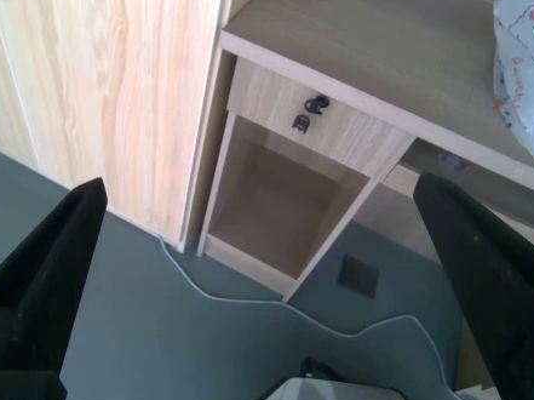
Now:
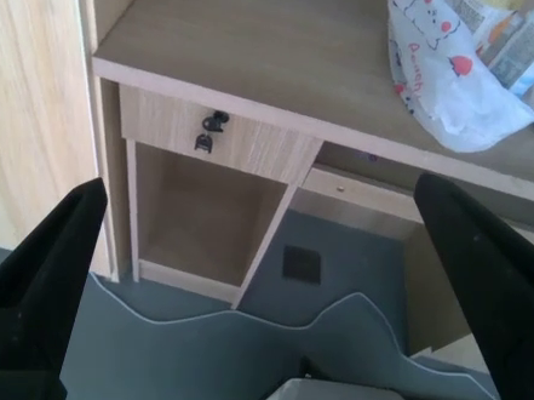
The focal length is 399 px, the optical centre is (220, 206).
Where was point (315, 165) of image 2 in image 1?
[401, 162]
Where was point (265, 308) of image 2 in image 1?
[315, 308]
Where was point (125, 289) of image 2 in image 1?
[188, 260]
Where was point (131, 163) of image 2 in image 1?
[226, 135]
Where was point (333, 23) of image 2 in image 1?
[442, 37]
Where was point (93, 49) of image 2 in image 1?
[224, 23]
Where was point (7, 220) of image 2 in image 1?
[104, 171]
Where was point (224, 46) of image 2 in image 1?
[337, 40]
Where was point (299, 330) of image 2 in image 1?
[345, 337]
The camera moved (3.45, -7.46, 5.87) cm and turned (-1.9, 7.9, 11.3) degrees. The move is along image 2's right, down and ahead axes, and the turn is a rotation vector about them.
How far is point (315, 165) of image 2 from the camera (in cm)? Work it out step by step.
Same point in image 1: (401, 162)
Lens distortion: small
Corrected for the turn = (401, 162) rotated by (1.9, -7.9, -11.3) degrees = (327, 123)
Disparity in y = 123 − 165 = -42 px
Pixels from centre = 123 − 206 = -83 px
Depth = (focal length × move down − pixels from centre × move ahead) ÷ disparity = (399 × (-7.46) − (-83) × 5.87) ÷ (-42) = (-2976.54 − (-487.21)) ÷ (-42) = -2489.33 ÷ (-42) = 59.3 cm
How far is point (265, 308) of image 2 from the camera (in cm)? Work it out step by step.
Same point in image 1: (315, 308)
Lens distortion: small
Corrected for the turn = (315, 308) rotated by (1.9, -7.9, -11.3) degrees = (274, 277)
Disparity in y = 277 − 308 = -31 px
Pixels from centre = 277 − 206 = 71 px
Depth = (focal length × move down − pixels from centre × move ahead) ÷ disparity = (399 × (-7.46) − 71 × 5.87) ÷ (-31) = (-2976.54 − 416.77) ÷ (-31) = -3393.31 ÷ (-31) = 109.5 cm
